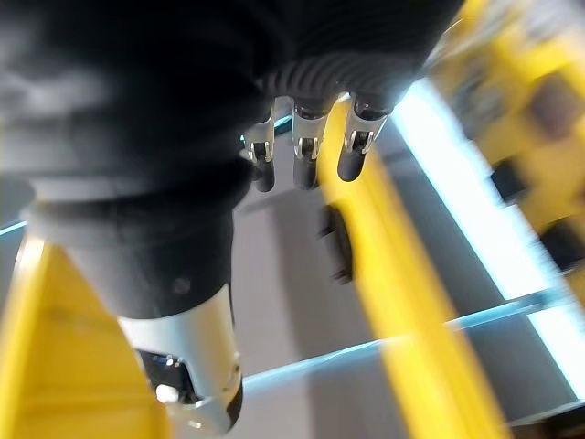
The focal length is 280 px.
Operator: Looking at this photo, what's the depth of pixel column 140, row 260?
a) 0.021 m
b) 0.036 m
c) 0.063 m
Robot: c
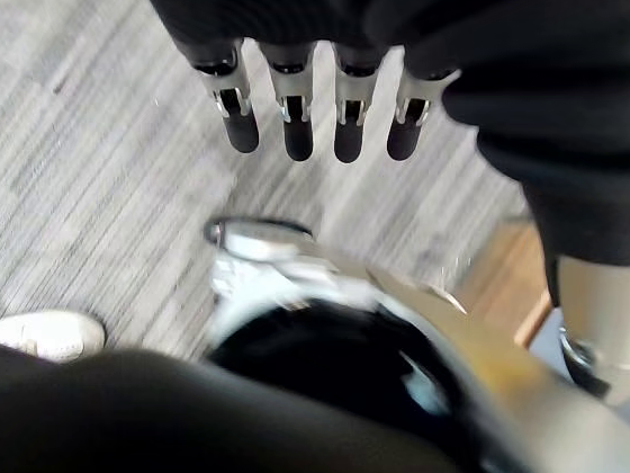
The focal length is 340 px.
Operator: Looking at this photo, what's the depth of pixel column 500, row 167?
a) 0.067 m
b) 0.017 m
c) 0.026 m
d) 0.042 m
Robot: a
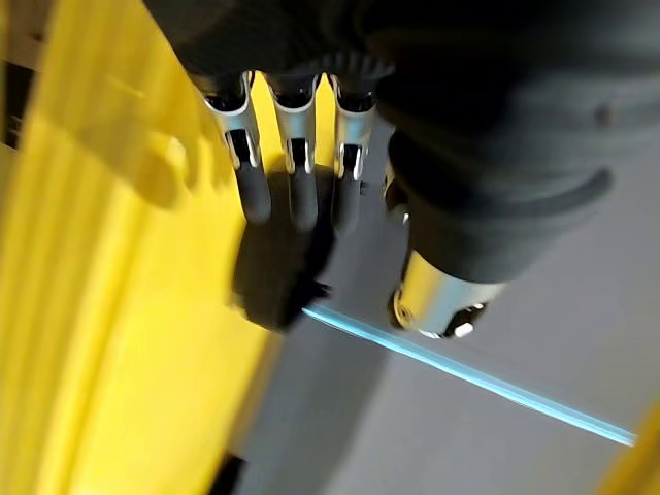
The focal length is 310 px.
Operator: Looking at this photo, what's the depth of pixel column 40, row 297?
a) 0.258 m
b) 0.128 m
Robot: b
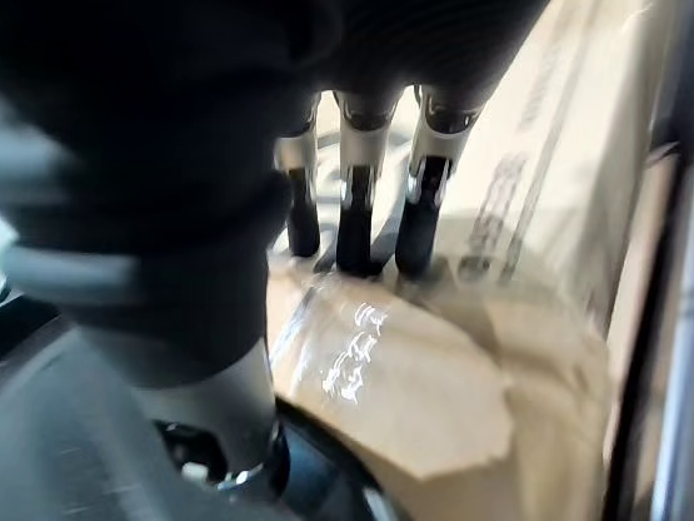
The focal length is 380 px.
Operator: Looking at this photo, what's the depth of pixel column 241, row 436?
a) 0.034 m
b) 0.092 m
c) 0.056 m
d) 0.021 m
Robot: b
